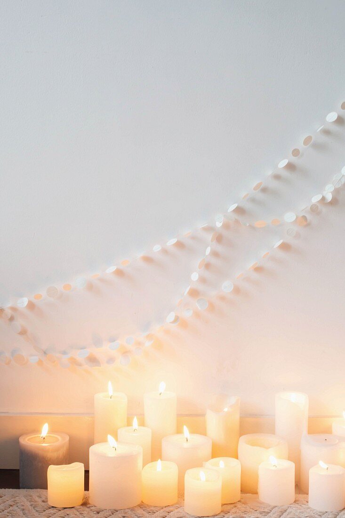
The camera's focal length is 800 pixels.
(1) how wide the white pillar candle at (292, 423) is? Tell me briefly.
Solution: About 0.06 metres, judging by the image.
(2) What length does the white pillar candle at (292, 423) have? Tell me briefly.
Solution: Best guess, 0.19 metres.
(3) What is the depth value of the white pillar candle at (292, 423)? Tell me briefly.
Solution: 1.65 metres, roughly.
